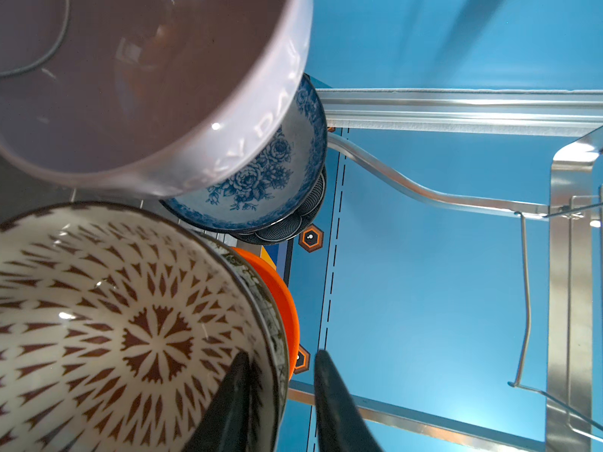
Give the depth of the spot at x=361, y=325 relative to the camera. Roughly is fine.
17 in
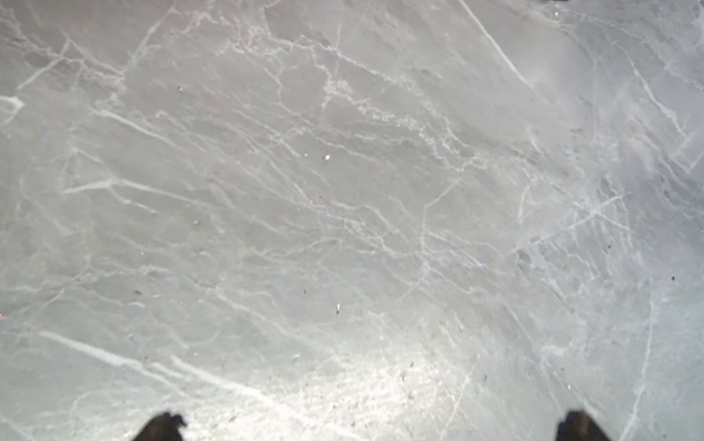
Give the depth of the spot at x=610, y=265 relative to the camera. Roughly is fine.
11 in
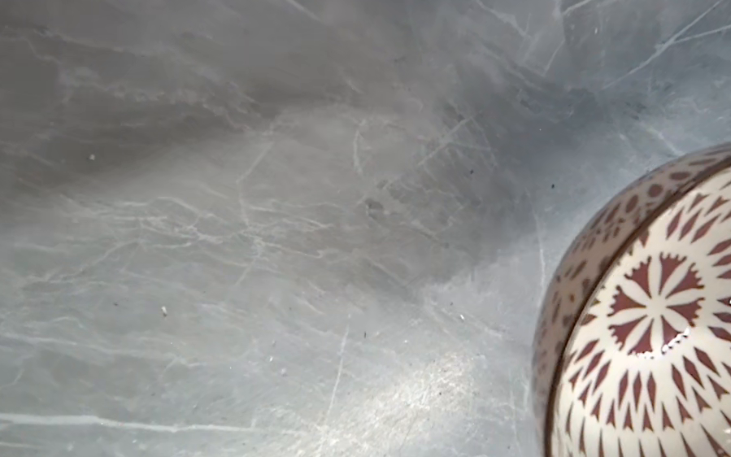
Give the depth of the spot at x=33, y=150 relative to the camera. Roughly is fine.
7 in
